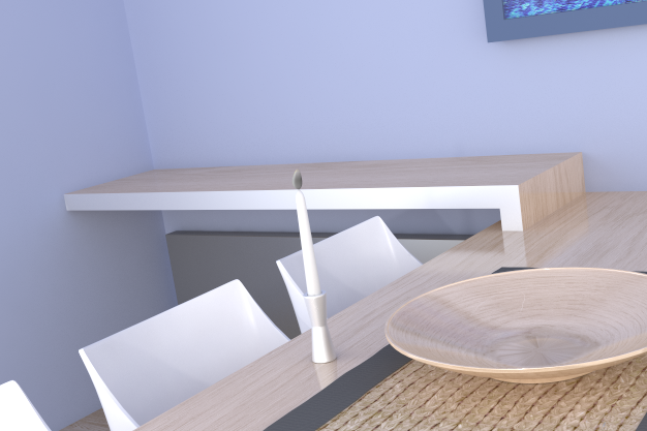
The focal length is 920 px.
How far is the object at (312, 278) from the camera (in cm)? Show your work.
Endpoints: (296, 170), (324, 362)
Physical size ≈ 34.1 cm
Size in the image = √((324 - 296)² + (362 - 170)²) = 194 px
Distance from the camera = focal length · physical size / size in the image = 920 · 34.1 / 194 = 161.7 cm
